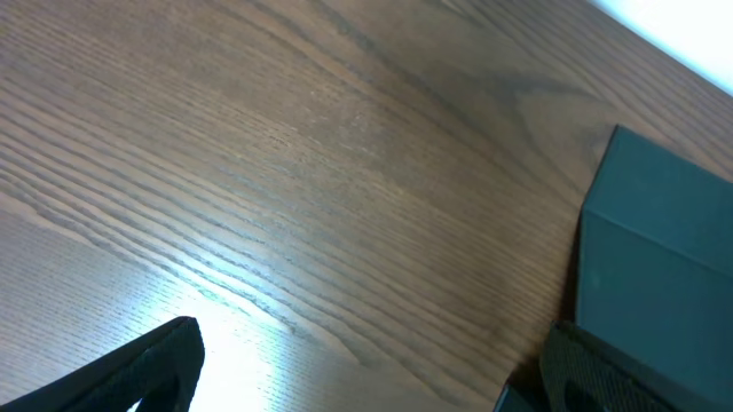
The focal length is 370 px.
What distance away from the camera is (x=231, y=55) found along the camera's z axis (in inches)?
10.79

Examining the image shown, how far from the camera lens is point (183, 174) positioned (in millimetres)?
275

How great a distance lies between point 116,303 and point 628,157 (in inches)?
17.03

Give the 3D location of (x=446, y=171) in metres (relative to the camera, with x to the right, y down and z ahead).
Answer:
(0.062, -0.029, 0.301)

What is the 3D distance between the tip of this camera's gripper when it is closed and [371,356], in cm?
22.5

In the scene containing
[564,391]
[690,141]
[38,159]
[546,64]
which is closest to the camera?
[564,391]

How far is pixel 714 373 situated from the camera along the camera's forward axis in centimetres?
29.6

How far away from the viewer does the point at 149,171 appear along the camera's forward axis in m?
0.271

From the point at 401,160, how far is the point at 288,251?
4.47 inches

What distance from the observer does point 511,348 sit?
1.044ft

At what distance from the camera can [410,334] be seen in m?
0.306

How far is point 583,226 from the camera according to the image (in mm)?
312

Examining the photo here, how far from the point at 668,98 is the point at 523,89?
5.38 inches

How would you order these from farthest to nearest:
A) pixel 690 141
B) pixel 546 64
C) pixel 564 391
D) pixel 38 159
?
pixel 690 141
pixel 546 64
pixel 38 159
pixel 564 391

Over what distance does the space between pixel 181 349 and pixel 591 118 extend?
1.130ft

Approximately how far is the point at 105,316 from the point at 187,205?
10.2cm

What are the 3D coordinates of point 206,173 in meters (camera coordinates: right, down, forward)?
(-0.121, -0.025, 0.277)

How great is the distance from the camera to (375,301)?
300mm

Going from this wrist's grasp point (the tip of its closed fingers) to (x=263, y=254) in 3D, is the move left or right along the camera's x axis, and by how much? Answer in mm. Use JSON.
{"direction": "left", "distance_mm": 80}

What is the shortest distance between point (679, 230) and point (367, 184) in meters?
0.288

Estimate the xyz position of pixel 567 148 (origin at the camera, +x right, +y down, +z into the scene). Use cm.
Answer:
(16.8, -5.0, 31.4)

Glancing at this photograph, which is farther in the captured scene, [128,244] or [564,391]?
[128,244]

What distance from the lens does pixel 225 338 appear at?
0.286m

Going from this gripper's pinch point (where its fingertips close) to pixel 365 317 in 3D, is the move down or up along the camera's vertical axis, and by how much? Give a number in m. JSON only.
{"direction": "down", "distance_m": 0.055}

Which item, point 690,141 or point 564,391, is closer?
point 564,391

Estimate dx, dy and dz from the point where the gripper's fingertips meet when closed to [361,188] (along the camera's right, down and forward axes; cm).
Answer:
(-0.5, -4.8, 19.8)

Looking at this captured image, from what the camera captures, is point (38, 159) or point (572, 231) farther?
point (572, 231)
